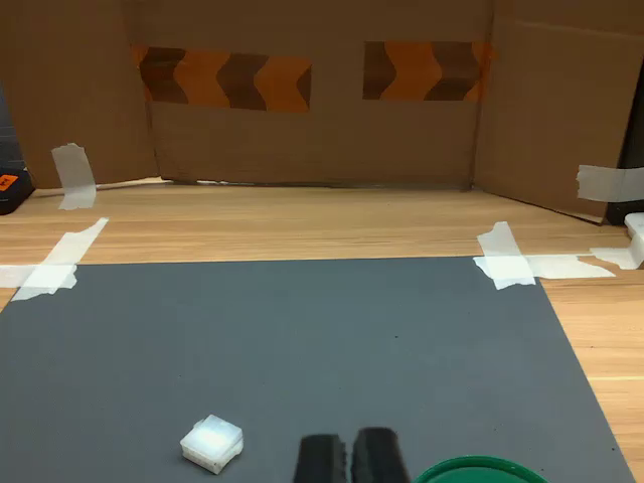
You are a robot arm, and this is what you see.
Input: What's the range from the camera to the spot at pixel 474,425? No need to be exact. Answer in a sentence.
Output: The camera is separated from the spot at pixel 474,425 by 35 centimetres.
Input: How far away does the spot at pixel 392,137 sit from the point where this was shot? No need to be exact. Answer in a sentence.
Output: The z-distance from the camera to the spot at pixel 392,137 is 60 centimetres.
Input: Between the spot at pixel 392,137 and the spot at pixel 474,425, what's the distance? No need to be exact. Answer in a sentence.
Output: The direct distance between the spot at pixel 392,137 and the spot at pixel 474,425 works out to 32 centimetres.
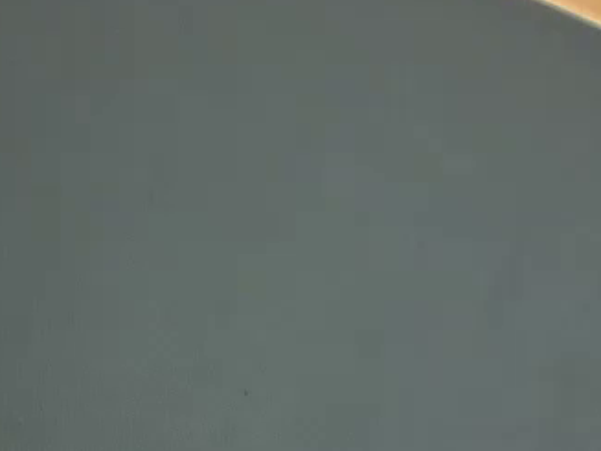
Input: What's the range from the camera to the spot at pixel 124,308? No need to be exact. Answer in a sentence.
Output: The camera is separated from the spot at pixel 124,308 by 25 centimetres.
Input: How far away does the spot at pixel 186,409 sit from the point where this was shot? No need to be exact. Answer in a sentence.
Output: The z-distance from the camera to the spot at pixel 186,409 is 25 centimetres.
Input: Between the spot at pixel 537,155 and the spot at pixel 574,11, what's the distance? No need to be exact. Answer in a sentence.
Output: The direct distance between the spot at pixel 537,155 and the spot at pixel 574,11 works out to 5 centimetres.
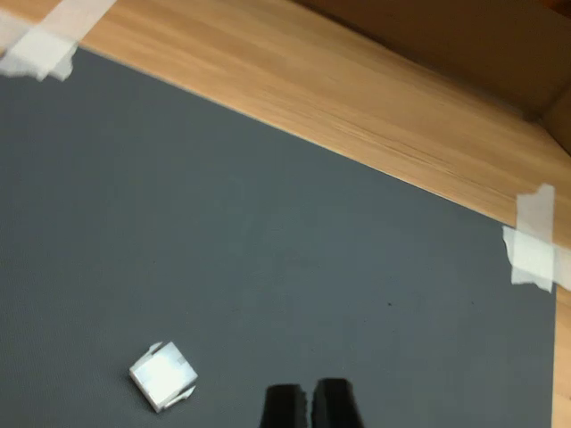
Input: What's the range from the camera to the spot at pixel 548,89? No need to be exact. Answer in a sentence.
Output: The camera is separated from the spot at pixel 548,89 by 45 centimetres.
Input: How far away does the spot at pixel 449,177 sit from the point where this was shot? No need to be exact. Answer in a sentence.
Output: The z-distance from the camera to the spot at pixel 449,177 is 41 centimetres.
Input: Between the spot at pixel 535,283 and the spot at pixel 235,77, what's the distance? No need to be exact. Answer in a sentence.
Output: The direct distance between the spot at pixel 535,283 and the spot at pixel 235,77 works out to 26 centimetres.
